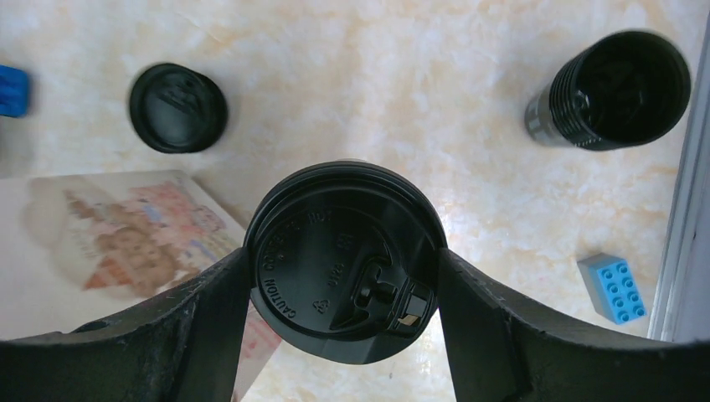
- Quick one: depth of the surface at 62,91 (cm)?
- 43.8 centimeters
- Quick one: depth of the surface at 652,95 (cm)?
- 30.5 centimeters
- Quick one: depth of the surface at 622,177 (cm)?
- 40.7 centimeters
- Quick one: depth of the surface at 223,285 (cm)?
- 10.8 centimeters
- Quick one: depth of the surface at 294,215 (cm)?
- 14.0 centimeters
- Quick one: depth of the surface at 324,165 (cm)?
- 14.4 centimeters
